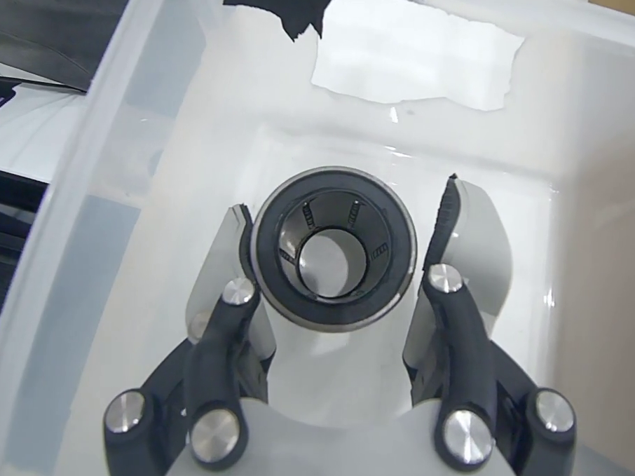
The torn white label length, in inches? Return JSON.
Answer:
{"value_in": 2.8}
